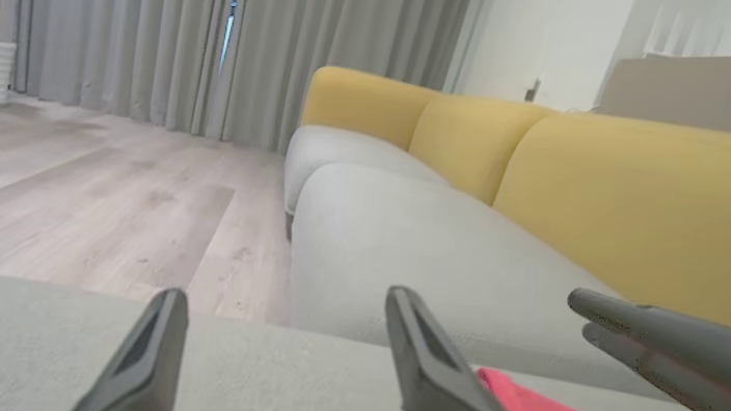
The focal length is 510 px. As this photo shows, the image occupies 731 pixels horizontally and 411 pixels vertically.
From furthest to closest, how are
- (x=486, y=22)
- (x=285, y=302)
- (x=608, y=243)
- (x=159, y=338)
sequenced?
(x=486, y=22) → (x=285, y=302) → (x=608, y=243) → (x=159, y=338)

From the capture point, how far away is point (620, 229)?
1.120 metres

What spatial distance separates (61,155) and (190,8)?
66.52 inches

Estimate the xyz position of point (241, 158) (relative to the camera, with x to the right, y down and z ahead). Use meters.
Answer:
(-0.770, -0.295, 3.113)

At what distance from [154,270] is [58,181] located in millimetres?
773

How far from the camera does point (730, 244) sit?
86.8 cm

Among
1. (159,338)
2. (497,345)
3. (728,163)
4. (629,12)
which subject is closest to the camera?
(159,338)

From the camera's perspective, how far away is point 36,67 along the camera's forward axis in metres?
3.260

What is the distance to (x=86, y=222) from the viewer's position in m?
1.440

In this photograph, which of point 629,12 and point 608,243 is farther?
point 629,12

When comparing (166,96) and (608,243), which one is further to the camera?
(166,96)

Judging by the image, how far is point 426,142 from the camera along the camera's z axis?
2.560m

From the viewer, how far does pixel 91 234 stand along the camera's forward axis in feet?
4.508

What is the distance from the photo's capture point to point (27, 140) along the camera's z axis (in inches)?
84.51

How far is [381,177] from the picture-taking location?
141.9 centimetres

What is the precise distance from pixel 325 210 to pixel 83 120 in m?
2.468

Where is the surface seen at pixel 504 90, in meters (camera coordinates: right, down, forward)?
(0.668, -0.560, 2.730)

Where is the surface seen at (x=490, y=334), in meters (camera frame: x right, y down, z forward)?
(0.151, 0.159, 0.639)

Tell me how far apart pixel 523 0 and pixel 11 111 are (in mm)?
2795

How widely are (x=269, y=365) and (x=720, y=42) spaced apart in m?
1.990

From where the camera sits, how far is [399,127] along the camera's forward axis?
2.834 meters

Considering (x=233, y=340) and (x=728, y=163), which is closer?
(x=233, y=340)

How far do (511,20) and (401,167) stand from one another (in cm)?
144.2
